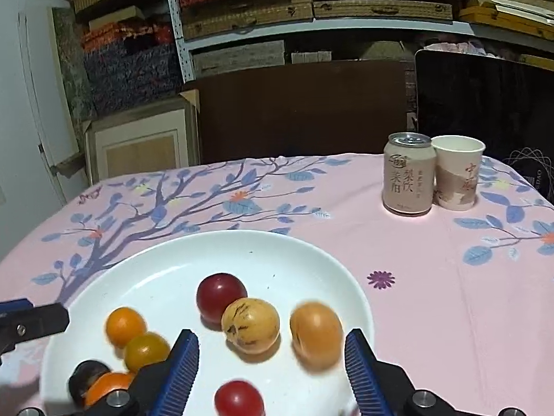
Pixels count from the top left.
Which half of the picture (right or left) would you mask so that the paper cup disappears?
right
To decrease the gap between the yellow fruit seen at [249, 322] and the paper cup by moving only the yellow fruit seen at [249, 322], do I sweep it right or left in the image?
right
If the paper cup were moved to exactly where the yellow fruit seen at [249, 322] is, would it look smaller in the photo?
no
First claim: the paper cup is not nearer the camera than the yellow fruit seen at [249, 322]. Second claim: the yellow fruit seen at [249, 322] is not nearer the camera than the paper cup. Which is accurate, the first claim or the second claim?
the first claim
